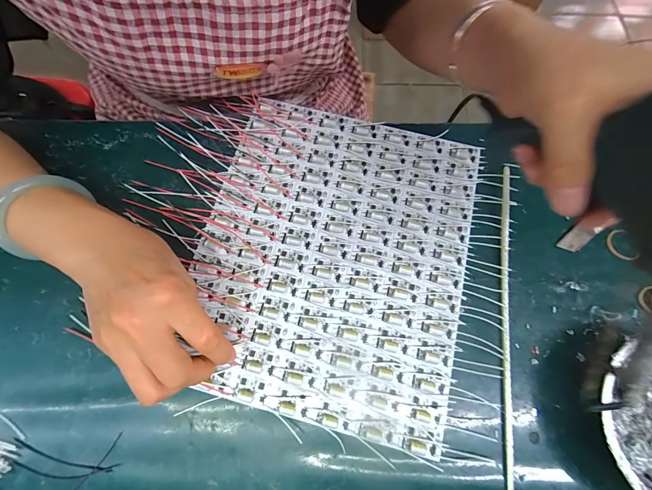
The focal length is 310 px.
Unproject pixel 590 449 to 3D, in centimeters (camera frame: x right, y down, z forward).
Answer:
(20.7, 16.0, 24.1)

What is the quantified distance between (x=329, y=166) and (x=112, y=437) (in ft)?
0.97

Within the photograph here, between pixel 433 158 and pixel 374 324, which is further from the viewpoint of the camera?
pixel 433 158

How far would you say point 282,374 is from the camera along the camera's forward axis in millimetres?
254

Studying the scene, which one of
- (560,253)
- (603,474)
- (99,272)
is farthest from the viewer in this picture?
(560,253)

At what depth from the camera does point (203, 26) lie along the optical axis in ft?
0.73

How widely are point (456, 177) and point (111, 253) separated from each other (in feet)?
1.00

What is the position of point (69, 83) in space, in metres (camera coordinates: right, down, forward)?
(-0.550, -0.346, 0.658)

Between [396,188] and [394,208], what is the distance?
0.074 ft

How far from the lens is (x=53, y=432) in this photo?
0.24 meters

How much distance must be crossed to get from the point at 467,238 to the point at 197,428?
0.937ft

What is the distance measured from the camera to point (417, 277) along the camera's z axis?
282 millimetres

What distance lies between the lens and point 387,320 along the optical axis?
267 mm

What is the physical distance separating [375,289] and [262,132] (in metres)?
0.20

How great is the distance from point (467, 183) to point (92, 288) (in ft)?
1.07

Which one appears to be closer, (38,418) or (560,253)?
(38,418)

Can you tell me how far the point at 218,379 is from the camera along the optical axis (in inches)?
9.87

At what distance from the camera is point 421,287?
0.913 ft

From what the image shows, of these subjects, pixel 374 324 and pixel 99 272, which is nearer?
pixel 99 272

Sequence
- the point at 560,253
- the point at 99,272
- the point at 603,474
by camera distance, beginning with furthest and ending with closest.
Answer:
the point at 560,253, the point at 603,474, the point at 99,272

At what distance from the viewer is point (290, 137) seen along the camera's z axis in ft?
1.06

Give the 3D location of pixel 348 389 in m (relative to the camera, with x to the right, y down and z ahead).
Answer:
(0.019, 0.118, 0.251)

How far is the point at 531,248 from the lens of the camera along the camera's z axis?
29.6 centimetres
